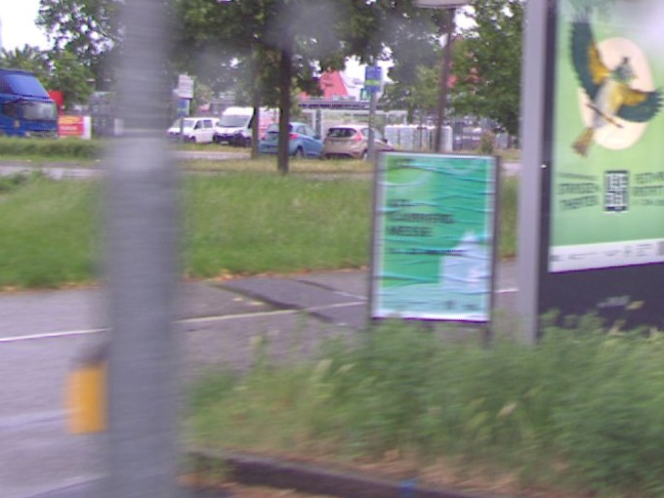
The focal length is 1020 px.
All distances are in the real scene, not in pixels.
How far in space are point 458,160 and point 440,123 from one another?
32 cm

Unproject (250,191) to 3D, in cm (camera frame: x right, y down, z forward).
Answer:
(-122, -88, 1623)

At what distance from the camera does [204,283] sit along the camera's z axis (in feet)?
31.3

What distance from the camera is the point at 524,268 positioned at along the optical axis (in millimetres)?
6328

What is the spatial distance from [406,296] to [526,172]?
1339mm

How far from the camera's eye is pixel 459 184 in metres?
5.36

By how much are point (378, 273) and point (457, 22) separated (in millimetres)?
1420

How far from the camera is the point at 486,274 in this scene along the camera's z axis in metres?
5.38

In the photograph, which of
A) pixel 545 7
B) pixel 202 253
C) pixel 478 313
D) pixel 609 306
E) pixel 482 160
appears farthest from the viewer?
pixel 202 253

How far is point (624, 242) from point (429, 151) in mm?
1934

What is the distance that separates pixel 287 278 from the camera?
9.72 metres

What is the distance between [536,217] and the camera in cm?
627

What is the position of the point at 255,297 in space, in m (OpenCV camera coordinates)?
(-0.59, 0.37, 8.63)

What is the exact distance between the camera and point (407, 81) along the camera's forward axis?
21.0m

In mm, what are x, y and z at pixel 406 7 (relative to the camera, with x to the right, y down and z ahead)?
(1414, -4417, 19180)

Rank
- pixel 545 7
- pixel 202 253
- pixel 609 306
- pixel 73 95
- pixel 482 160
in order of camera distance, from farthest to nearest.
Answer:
pixel 73 95, pixel 202 253, pixel 609 306, pixel 545 7, pixel 482 160

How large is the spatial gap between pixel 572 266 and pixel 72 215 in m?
6.67

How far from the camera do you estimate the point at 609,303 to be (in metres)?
6.52

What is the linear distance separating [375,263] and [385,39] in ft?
50.6

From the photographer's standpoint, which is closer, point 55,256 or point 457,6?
point 457,6

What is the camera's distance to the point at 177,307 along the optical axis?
812 cm

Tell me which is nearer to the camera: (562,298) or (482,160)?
(482,160)

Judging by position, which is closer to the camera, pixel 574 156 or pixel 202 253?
pixel 574 156
